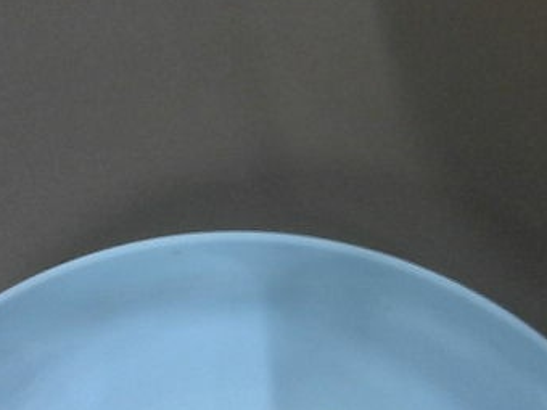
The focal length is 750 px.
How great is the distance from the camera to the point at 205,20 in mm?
159

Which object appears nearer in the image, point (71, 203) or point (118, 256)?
point (118, 256)

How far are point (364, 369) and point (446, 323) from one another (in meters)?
0.021

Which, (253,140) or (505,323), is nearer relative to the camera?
(505,323)

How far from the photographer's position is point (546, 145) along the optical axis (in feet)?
0.522

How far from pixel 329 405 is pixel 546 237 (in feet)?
0.193

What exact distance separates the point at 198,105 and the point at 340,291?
0.164ft

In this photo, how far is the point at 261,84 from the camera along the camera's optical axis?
16.0 cm

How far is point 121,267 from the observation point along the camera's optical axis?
0.475 ft

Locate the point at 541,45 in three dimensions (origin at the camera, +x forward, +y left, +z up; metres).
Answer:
(0.158, -0.056, 0.034)

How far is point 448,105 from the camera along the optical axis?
159 mm

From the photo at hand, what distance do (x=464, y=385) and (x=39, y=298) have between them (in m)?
0.087

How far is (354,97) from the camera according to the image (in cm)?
16.0

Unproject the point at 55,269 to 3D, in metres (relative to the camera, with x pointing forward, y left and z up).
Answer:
(0.141, 0.041, -0.012)

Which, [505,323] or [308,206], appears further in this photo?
[308,206]

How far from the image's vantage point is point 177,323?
6.21 inches

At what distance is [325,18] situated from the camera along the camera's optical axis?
0.521 feet

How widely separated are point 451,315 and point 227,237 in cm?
4.6

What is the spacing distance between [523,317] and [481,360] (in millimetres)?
19

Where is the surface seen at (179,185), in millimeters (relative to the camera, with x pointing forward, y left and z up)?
(162, 20, 4)

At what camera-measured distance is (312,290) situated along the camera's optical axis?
0.498 ft
